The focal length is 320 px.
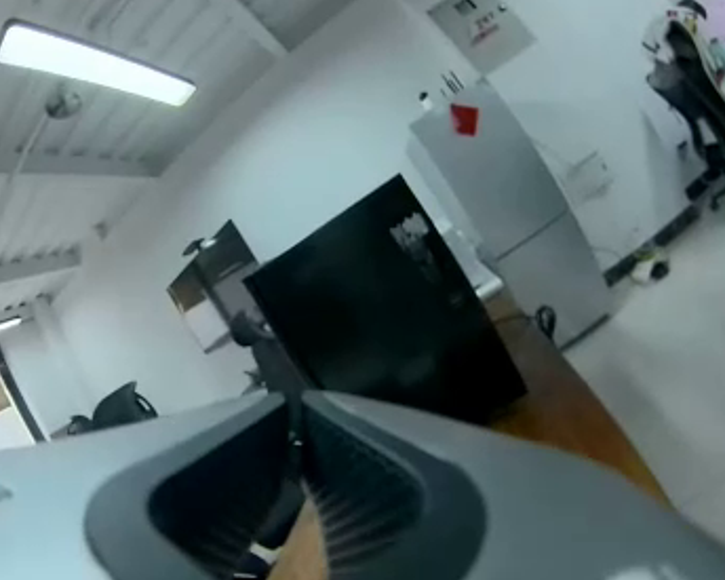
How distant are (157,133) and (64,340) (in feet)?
12.256

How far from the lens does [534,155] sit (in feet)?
5.197

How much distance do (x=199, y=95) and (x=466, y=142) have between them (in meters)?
2.149

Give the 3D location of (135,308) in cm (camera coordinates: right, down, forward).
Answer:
(-251.3, 28.6, 299.8)

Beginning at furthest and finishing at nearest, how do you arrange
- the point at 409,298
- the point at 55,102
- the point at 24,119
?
1. the point at 24,119
2. the point at 55,102
3. the point at 409,298

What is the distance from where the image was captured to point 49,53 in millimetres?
676

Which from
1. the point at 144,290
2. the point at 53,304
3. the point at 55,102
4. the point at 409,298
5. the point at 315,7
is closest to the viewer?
the point at 409,298

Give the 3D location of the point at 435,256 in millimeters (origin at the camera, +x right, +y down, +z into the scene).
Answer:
(123, -55, 542)

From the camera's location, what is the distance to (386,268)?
557 millimetres

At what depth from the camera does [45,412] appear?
3.050m

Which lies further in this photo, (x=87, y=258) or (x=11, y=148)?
(x=87, y=258)

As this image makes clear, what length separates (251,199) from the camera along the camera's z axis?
2.420 metres

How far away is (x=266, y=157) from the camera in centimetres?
230.9

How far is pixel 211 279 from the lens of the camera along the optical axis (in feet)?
7.299

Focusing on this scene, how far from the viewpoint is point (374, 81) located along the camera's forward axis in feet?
6.620

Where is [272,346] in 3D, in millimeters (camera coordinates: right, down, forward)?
(-373, 250, 1316)

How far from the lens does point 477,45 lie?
172.2 cm

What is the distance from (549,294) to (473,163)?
829mm

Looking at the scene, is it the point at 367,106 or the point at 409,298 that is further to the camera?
the point at 367,106

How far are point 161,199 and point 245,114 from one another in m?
1.240

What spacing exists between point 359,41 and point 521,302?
2.091 metres

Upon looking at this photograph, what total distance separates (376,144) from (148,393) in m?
3.690

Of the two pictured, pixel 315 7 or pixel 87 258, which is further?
pixel 87 258
